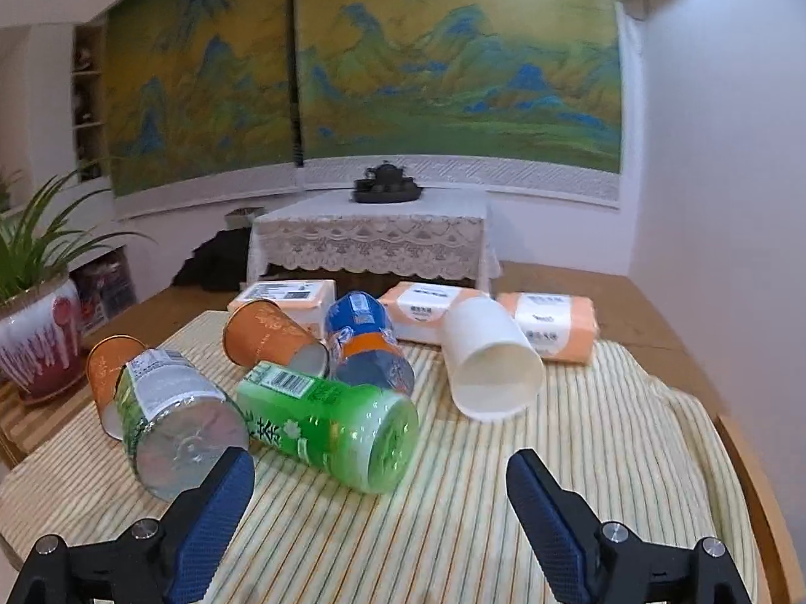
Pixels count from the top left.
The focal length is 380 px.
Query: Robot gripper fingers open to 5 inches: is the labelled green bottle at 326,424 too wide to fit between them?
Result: no
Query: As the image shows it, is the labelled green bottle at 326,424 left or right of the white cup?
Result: left
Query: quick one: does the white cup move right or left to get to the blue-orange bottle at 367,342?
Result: left
